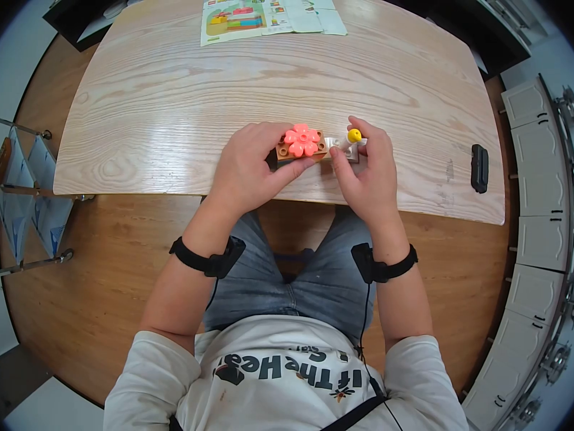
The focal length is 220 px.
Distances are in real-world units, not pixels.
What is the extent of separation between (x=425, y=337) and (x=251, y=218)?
0.454 meters

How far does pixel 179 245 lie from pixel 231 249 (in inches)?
3.23

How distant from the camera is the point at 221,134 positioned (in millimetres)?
313

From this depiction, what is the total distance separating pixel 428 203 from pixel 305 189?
227 millimetres

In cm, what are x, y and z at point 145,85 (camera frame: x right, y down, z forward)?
(-25.8, -24.5, 29.5)

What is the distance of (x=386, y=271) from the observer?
0.301 meters

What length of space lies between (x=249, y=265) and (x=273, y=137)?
12.20 inches

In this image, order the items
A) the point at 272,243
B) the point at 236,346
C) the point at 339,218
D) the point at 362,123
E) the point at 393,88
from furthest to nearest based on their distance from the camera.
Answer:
the point at 272,243, the point at 339,218, the point at 393,88, the point at 236,346, the point at 362,123

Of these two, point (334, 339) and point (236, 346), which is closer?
point (236, 346)

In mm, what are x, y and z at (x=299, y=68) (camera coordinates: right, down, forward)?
(22, -254, 322)

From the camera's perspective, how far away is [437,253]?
1103 mm

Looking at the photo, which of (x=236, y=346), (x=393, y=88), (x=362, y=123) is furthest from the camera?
(x=393, y=88)

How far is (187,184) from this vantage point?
0.308 meters

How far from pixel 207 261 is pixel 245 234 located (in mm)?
233

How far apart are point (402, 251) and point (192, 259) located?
0.954ft

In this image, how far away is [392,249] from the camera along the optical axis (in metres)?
0.282

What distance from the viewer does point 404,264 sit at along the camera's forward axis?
291 millimetres

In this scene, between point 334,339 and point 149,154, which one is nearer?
point 149,154

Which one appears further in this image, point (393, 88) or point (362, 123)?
point (393, 88)

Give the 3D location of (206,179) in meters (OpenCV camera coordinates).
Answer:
(-0.119, -0.054, 0.311)

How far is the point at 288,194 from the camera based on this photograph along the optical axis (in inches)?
12.49

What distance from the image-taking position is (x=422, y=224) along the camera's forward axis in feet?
3.700

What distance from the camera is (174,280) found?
255 millimetres
